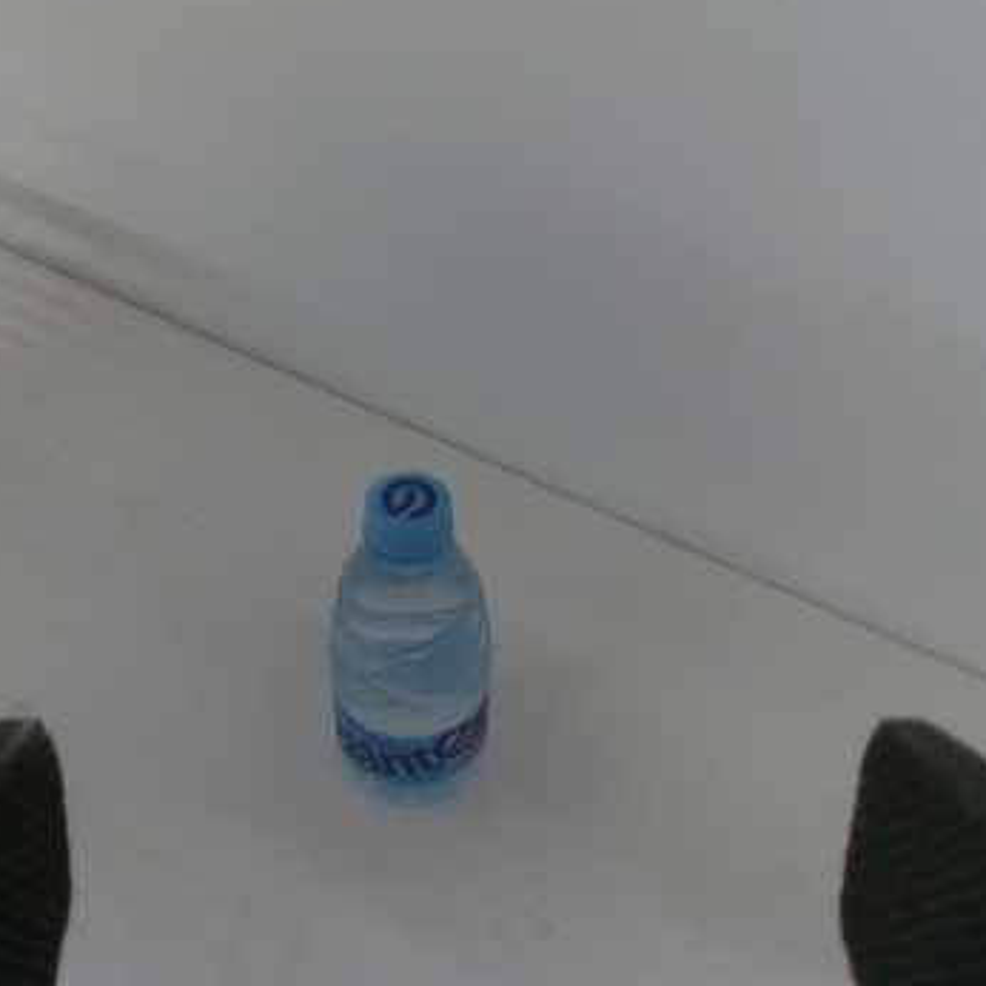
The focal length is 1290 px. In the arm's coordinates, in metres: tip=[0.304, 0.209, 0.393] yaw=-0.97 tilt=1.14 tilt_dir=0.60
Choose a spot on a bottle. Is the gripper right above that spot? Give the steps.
Bottle: pixel (411, 645)
Going straight down, the gripper lands: below the image
Gap right in the image ≈ 0.002 m
Gap up in the image ≈ 0.222 m
Image right, in the arm's axes = (cos(yaw), sin(yaw)) = (cos(-0.97), sin(-0.97)) = (0.565, -0.825)
Image up, in the arm's axes = (-sin(yaw), cos(yaw)) = (0.825, 0.565)
Move = gap right × image right + gap up × image up = 0.002 × (0.565, -0.825) + 0.222 × (0.825, 0.565) = (0.184, 0.124) m
Target = tip + move = (0.304, 0.209) + (0.184, 0.124) = (0.488, 0.333) m
Length of the move = √(0.184² + 0.124²) = 0.222 m
Lined up (within 0.02 m)? 0.222 ≥ 0.02, so no
